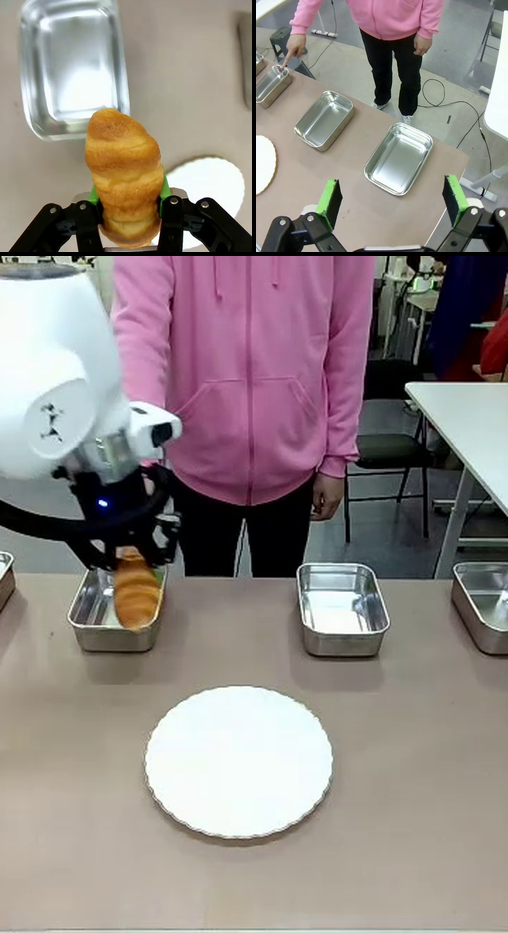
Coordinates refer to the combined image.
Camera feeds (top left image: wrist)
What depth does the camera see the point at [242, 183] at?
Answer:
32.8 cm
The bread at [125, 174] and the point at [52, 162]: which one is nearer to the camera?
Answer:
The bread at [125, 174]
Estimate how far from the lens the point at [27, 167] is.
Answer:
28.8 cm
The container at [75, 63] closer than 10 cm to the lens? Answer yes or no.
Answer:
No
